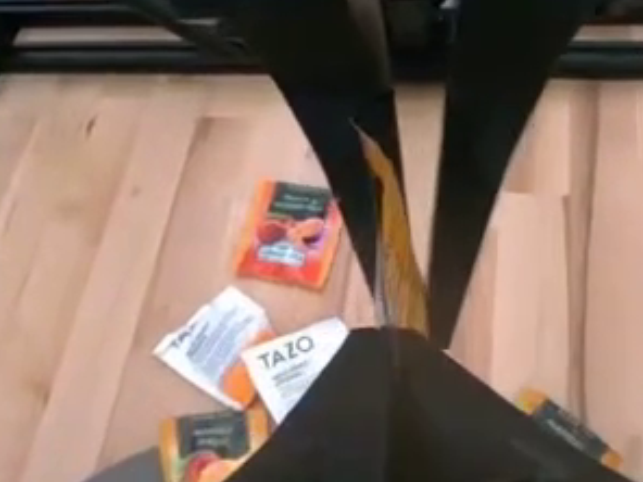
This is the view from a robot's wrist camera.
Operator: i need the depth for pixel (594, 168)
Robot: 0.48 meters
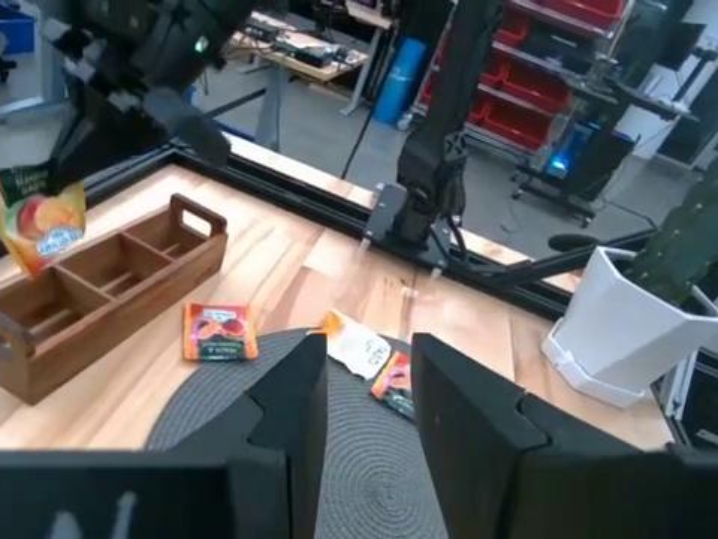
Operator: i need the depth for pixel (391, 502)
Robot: 0.37 meters
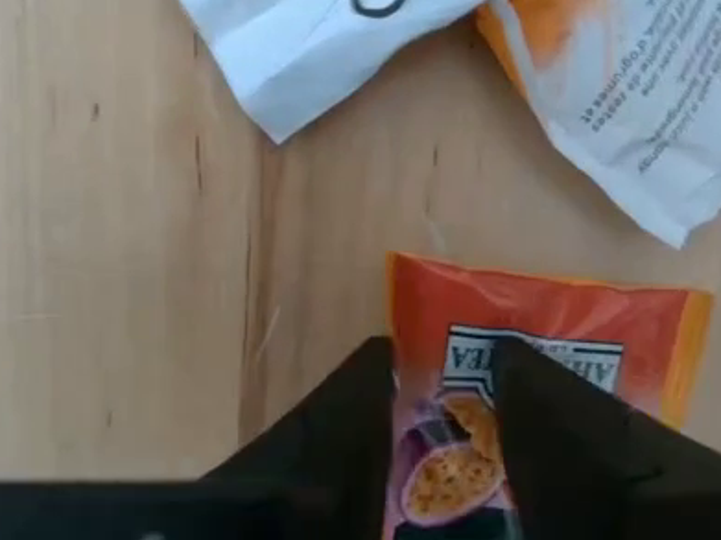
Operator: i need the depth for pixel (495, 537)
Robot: 0.10 meters
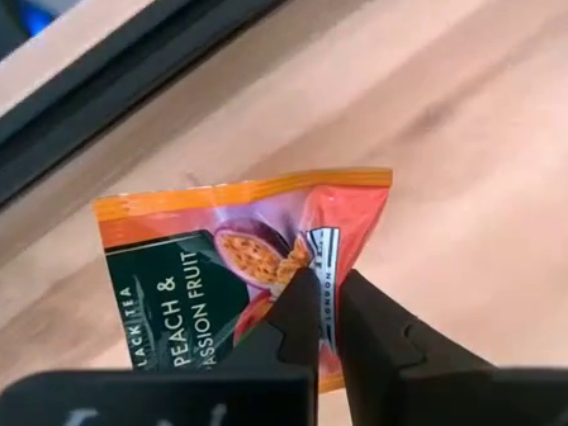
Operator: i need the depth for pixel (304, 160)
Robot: 0.16 meters
